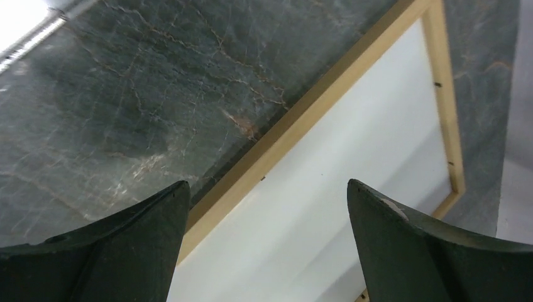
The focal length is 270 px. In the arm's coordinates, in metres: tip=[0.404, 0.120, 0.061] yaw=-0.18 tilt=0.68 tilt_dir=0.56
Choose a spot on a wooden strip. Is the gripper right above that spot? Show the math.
Wooden strip: at (237, 182)
Where the gripper would land: (229, 150)
Offset right in the picture ~ 0.001 m
Offset up in the picture ~ -0.021 m
Picture right, in the arm's axes = (cos(yaw), sin(yaw)) = (cos(-0.18), sin(-0.18)) = (0.984, -0.179)
Picture up, in the arm's axes = (-sin(yaw), cos(yaw)) = (0.179, 0.984)
Move = offset right * picture right + offset up * picture up = 0.001 * (0.984, -0.179) + (-0.021) * (0.179, 0.984) = (-0.003, -0.021) m
Target = tip + move = (0.404, 0.120) + (-0.003, -0.021) = (0.401, 0.099) m
Distance to move = sqrt((-0.003)**2 + (-0.021)**2) = 0.021 m
Lined up (within 0.02 m)? 0.021 >= 0.02, so no
